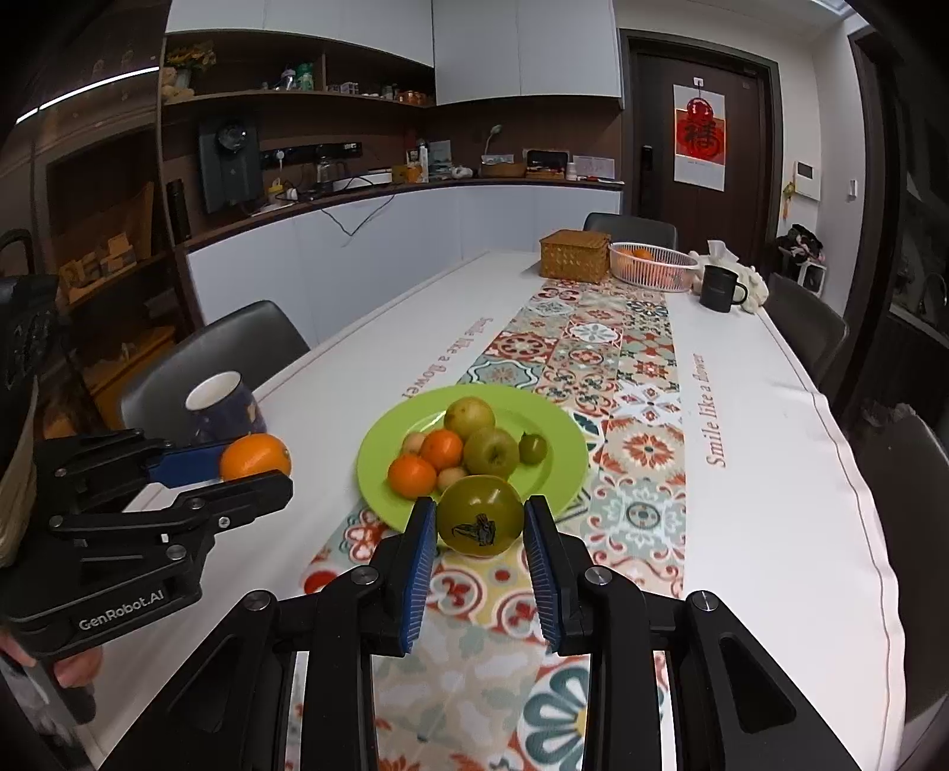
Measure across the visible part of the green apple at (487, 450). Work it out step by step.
Actual size ≈ 4.7 cm
Endpoints: (464, 447), (518, 455)
Size in the image = √((518 − 464)² + (455 − 447)²) = 55 px
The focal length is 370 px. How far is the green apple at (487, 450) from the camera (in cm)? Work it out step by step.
Depth = focal length × actual size ÷ size in the image = 370 × 4.7 ÷ 55 = 31.6 cm
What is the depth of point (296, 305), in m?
1.08
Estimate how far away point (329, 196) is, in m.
1.13
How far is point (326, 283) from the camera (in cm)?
117.0
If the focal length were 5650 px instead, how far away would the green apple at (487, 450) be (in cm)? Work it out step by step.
Depth = focal length × actual size ÷ size in the image = 5650 × 4.7 ÷ 55 = 482.8 cm
